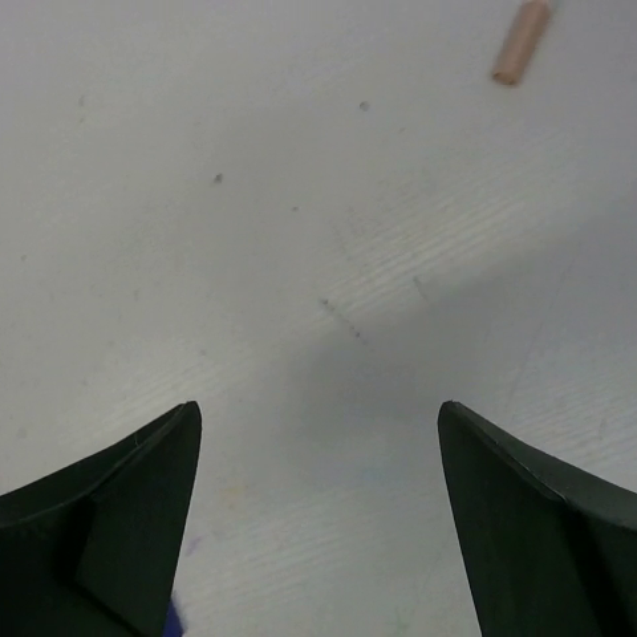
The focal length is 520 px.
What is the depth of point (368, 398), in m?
0.240
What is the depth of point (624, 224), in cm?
21.6
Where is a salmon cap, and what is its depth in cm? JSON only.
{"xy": [520, 43], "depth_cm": 21.7}
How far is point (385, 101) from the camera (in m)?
0.231
